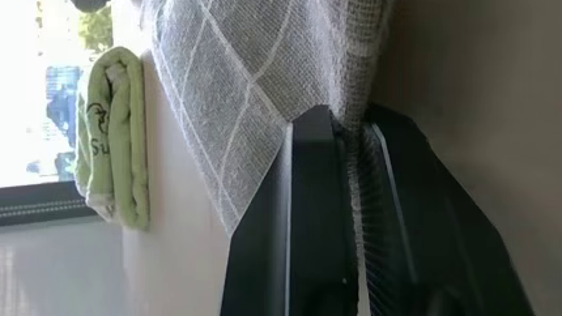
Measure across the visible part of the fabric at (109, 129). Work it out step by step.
Physical span: about 13.3 cm
Edges: (106, 53), (113, 220)
Apparent span = sqrt((113 - 106)^2 + (220 - 53)^2) = 167 px
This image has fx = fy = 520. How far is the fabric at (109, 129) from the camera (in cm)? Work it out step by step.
Distance = focal length * physical span / apparent span = 520 * 13.3 / 167 = 41.4 cm
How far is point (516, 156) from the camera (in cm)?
7.9
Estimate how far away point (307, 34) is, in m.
0.11
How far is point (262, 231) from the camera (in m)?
0.07
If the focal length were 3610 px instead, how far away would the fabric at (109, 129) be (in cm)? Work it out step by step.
Distance = focal length * physical span / apparent span = 3610 * 13.3 / 167 = 287.5 cm
